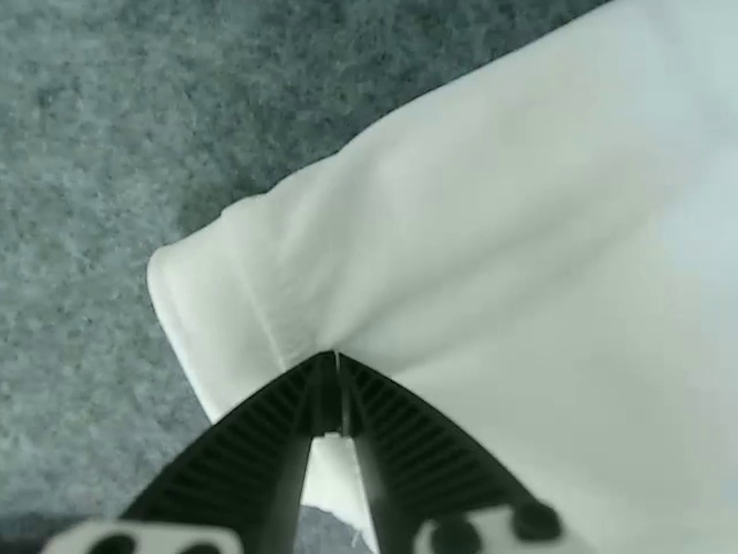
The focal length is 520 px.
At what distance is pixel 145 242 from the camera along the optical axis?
0.128 m

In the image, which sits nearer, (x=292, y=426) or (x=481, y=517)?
(x=481, y=517)

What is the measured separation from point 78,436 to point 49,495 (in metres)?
0.023

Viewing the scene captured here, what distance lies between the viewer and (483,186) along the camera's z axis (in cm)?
11.4

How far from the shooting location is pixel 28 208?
0.415ft

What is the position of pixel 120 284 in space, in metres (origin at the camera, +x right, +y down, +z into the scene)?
(-0.062, 0.001, 0.132)

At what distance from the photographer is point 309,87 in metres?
0.118

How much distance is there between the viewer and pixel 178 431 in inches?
5.62

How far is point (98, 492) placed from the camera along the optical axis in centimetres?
14.9

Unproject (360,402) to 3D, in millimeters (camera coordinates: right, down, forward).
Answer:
(-2, 26, 109)

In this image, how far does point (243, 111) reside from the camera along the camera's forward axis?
4.71 inches

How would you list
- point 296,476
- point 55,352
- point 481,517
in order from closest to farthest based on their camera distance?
point 481,517, point 296,476, point 55,352

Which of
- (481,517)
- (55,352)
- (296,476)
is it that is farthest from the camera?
(55,352)

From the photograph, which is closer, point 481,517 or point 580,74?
point 481,517

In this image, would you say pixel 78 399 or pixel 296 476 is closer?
pixel 296 476

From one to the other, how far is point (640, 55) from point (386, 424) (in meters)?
0.093

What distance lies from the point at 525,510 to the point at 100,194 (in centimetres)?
11.3

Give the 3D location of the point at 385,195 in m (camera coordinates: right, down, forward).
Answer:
(0.004, -0.018, 0.115)

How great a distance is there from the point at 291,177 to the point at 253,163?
0.011 meters

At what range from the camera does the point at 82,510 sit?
151 mm

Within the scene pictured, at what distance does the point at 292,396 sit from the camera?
0.110m

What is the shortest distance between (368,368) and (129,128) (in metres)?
0.078

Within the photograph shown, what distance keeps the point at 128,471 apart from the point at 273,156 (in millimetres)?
97
